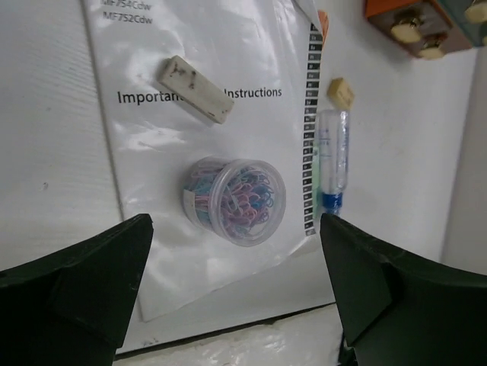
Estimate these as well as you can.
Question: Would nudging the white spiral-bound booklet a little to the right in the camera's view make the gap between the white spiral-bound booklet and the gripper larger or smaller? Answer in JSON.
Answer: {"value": "smaller"}

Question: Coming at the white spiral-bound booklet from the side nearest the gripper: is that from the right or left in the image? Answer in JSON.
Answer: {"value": "right"}

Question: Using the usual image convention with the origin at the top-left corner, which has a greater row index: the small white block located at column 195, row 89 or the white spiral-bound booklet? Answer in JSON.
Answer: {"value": "the white spiral-bound booklet"}

